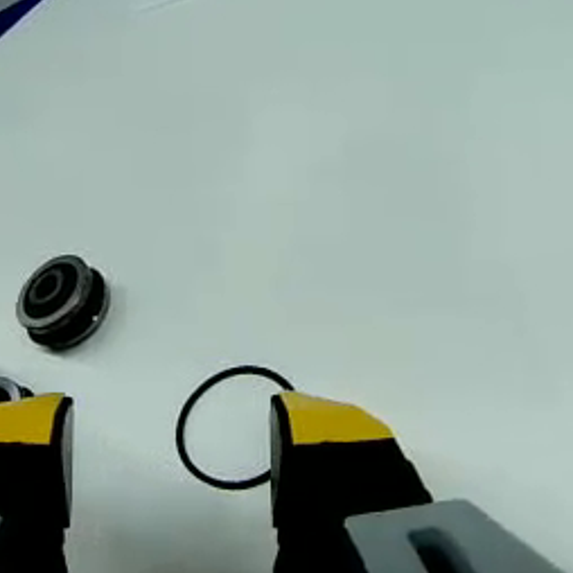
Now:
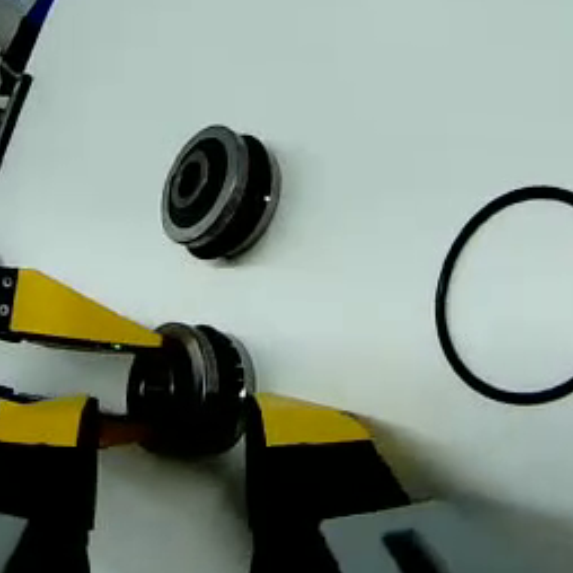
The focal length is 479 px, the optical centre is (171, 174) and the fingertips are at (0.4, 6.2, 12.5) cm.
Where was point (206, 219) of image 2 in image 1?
[49, 318]
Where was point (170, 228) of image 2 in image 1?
[21, 314]
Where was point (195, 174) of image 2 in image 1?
[51, 284]
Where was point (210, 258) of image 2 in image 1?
[43, 344]
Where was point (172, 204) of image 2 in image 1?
[28, 298]
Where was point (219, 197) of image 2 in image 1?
[63, 306]
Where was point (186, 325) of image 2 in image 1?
[13, 383]
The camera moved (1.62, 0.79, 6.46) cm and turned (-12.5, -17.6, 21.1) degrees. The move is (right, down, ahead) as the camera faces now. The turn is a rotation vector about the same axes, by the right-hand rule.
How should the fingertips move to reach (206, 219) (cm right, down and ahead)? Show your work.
Match in image 1: (49, 318)
Lens distortion: too large to triangulate
Depth by eye ≈ 14.2 cm
Right of the camera = (x - centre x) * depth / focal length = (206 - 171) * 14.2 / 479 = 1.0 cm
Down from the camera = (y - centre y) * depth / focal length = (219 - 174) * 14.2 / 479 = 1.3 cm
Offset = (right, down, depth) - fingertips = (1.0, 1.3, 14.2) - (0.4, 6.2, 12.5) = (0.6, -4.9, 1.7) cm
Would the fingertips close on that exact spot? no
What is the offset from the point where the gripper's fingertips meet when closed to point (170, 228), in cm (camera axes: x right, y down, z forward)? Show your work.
Match in image 1: (21, 314)
Lens distortion: too large to triangulate
Depth by eye ≈ 15.9 cm
Right of the camera = (x - centre x) * depth / focal length = (170 - 171) * 15.9 / 479 = 0.0 cm
Down from the camera = (y - centre y) * depth / focal length = (228 - 174) * 15.9 / 479 = 1.8 cm
Offset = (right, down, depth) - fingertips = (0.0, 1.8, 15.9) - (0.4, 6.2, 12.5) = (-0.4, -4.4, 3.4) cm
Would the fingertips close on that exact spot? no
